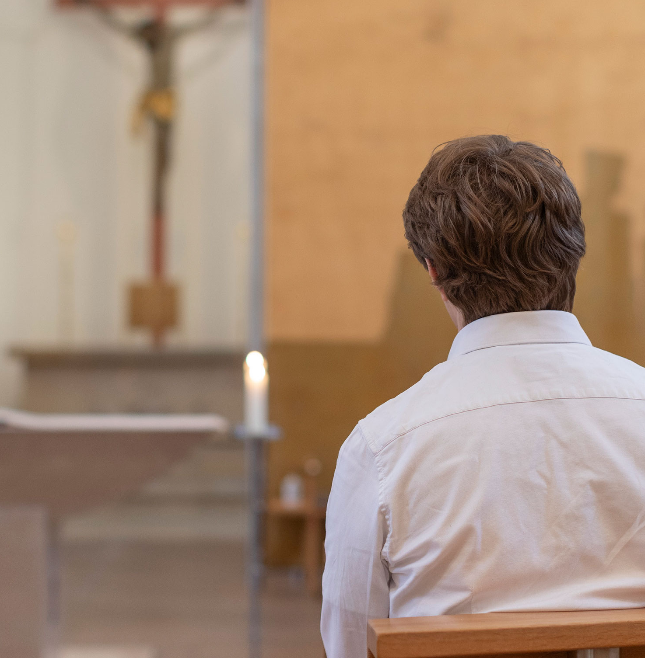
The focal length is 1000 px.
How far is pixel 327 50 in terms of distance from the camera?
4.32m

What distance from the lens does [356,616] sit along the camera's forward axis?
1.07 meters

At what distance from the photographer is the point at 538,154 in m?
1.09

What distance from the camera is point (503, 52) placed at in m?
4.34

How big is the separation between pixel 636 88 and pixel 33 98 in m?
3.24

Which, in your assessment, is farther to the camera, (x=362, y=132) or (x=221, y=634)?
(x=362, y=132)

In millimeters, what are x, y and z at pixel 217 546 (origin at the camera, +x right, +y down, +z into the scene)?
(-532, 1099, 5076)

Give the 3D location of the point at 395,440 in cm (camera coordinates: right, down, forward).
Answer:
(7, 11, 102)

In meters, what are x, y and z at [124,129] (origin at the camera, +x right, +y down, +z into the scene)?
(-1.14, -1.15, 5.72)

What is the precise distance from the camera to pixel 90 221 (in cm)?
570

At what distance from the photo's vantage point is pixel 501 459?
1009mm

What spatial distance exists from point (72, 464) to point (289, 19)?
2451mm

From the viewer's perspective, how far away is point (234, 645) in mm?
3428

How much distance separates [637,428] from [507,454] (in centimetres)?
14

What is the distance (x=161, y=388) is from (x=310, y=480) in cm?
153

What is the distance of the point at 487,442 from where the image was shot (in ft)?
3.32

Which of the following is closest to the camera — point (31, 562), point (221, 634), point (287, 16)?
point (31, 562)

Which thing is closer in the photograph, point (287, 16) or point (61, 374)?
point (287, 16)

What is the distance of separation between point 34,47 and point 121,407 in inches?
82.2

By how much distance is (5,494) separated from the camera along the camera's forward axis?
262 centimetres

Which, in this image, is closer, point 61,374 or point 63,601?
point 63,601

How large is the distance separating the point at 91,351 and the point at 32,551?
112 inches

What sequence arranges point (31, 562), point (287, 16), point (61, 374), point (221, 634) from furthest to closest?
point (61, 374)
point (287, 16)
point (221, 634)
point (31, 562)
